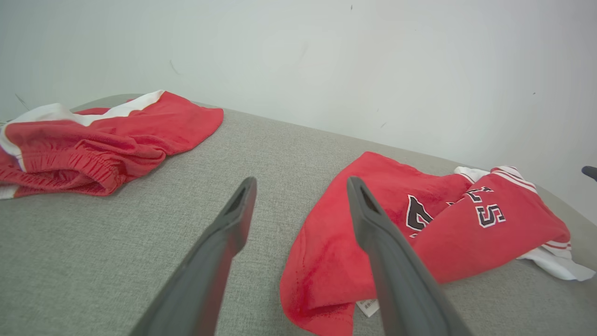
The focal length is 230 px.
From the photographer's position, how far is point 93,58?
1.737ft

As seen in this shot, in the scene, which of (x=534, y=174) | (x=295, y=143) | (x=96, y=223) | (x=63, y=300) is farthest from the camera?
(x=534, y=174)

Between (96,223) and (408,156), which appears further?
(408,156)

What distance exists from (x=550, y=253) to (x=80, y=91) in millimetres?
966

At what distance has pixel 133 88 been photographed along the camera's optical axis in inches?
22.27

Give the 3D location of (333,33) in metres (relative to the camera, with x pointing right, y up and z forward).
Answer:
(0.084, 0.292, 0.518)

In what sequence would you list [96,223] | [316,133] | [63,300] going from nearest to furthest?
[63,300], [96,223], [316,133]

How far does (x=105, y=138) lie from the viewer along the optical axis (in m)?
0.190

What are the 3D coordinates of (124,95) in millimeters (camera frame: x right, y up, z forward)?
(-336, 128, 436)

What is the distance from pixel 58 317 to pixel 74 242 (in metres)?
0.052

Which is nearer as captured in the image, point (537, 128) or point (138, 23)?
point (138, 23)

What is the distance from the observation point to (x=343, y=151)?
0.367m

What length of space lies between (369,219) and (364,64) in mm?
552

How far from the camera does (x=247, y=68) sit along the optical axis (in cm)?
54.9

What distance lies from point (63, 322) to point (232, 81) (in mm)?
527

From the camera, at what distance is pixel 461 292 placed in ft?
0.653

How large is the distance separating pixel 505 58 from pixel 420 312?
0.757 meters

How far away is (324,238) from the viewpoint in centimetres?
18.2

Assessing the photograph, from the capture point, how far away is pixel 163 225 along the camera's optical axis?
0.186 metres

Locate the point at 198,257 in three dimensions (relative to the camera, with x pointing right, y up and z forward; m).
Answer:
(-0.029, -0.028, 0.067)

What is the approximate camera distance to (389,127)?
626mm

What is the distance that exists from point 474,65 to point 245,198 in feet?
2.298

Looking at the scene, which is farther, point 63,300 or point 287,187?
point 287,187
